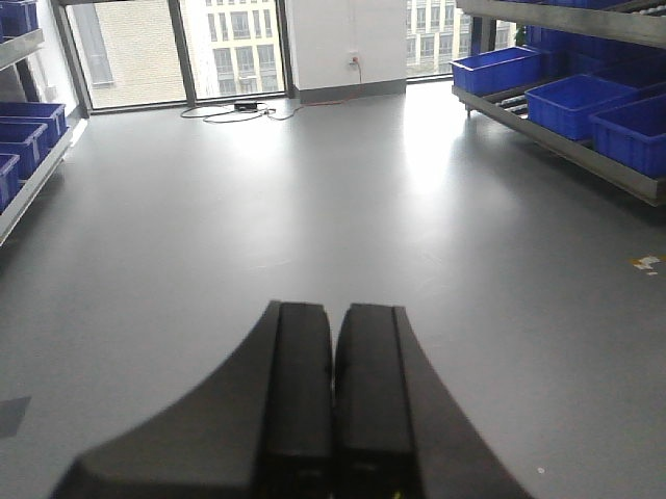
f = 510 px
Which one is more distant from the lens: the point at column 502, row 230 or the point at column 185, row 313?
Answer: point at column 502, row 230
Tell me the depth offset from the point at column 387, row 472 to the point at column 468, row 209. (in feet) No need to be exact.
Answer: 7
Quick sanity check: the point at column 638, row 457 more than 6.7ft out from the camera? (Y/N)
Answer: N
Quick one: depth of the point at column 44, row 282 in feet? No need to be exact.
Answer: 6
